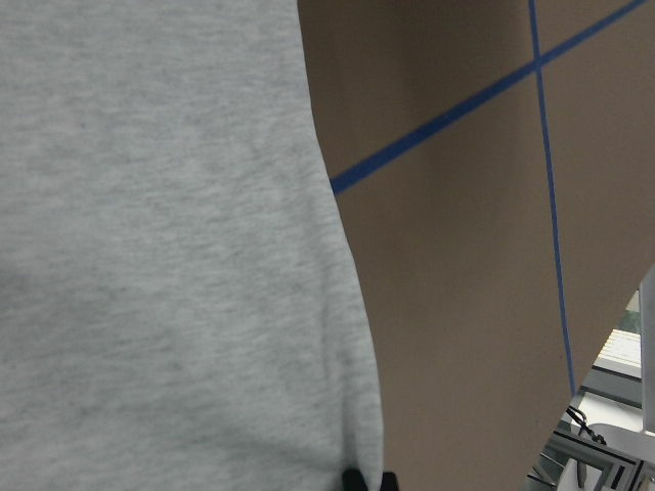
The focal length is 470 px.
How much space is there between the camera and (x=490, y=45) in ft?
1.163

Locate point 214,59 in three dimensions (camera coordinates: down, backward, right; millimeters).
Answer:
(-74, -191, -46)

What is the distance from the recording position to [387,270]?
0.301 m

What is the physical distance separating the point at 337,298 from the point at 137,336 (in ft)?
0.258

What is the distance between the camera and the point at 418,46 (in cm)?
29.7

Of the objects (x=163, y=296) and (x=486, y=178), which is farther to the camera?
(x=486, y=178)

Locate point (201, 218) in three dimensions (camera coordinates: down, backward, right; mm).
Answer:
(-10, -188, -51)

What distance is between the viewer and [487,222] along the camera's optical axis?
38.1 centimetres

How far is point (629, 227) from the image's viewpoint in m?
0.652

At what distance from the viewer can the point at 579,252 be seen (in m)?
0.529

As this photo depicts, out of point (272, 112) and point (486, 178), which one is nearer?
point (272, 112)

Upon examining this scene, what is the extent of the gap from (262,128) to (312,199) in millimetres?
38

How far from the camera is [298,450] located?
0.577ft

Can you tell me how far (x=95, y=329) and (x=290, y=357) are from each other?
72 millimetres

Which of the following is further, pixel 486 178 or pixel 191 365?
pixel 486 178

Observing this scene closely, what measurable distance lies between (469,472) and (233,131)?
0.365 m

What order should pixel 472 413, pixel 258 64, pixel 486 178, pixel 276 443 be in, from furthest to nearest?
pixel 472 413
pixel 486 178
pixel 258 64
pixel 276 443

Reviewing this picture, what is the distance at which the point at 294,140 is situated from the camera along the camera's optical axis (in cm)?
21.3

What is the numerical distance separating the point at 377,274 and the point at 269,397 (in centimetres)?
13.2

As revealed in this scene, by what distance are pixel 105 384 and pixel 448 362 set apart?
0.881ft

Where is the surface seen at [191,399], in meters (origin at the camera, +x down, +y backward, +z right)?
(0.056, -0.170, -0.049)

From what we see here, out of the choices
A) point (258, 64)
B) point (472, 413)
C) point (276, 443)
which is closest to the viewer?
point (276, 443)

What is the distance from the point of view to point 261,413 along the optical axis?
0.177 metres
